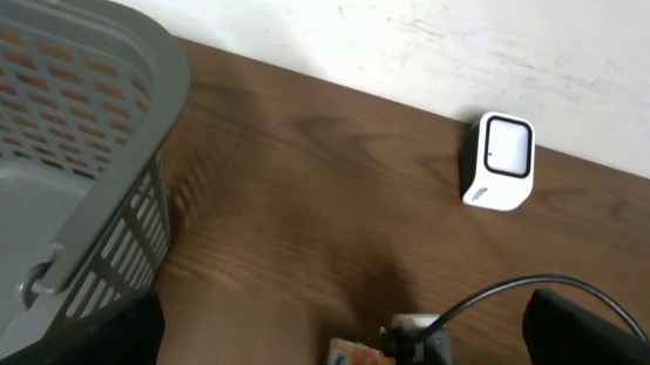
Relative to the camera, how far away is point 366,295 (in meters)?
0.475

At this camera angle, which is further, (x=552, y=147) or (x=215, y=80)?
(x=552, y=147)

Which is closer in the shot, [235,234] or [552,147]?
[235,234]

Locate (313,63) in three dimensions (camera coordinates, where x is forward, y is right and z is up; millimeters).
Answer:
(607, -17, 190)

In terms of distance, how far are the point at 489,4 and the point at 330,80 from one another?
0.266 meters

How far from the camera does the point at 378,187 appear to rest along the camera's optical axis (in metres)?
0.550

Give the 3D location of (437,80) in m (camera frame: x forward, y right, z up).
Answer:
(0.577, 0.173, 0.157)

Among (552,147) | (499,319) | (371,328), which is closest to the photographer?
(371,328)

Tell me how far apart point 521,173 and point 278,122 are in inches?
14.03

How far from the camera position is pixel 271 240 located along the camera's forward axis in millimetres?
488

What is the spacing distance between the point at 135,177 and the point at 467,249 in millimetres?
441

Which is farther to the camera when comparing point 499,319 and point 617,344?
point 499,319

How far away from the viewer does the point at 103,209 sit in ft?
0.721

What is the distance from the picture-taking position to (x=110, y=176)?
0.229 metres

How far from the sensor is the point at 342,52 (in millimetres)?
575

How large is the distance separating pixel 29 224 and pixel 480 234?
0.571 metres

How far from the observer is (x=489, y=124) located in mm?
529

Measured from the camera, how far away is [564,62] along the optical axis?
0.501m

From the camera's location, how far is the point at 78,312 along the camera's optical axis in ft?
0.839

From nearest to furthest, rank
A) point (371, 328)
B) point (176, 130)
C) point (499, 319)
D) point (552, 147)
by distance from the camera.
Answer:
point (371, 328)
point (499, 319)
point (176, 130)
point (552, 147)

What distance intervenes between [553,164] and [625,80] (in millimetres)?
171

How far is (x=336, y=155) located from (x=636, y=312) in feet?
1.597

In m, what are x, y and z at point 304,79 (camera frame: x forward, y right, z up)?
(0.621, -0.033, 0.169)
